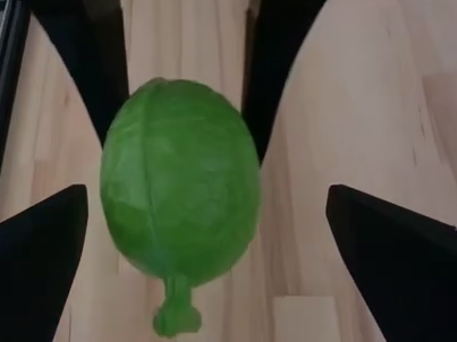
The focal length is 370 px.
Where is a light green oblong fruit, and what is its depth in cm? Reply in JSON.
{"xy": [179, 167], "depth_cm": 8.9}
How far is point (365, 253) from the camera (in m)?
0.09
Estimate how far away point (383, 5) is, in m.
0.33
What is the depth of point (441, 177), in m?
0.26
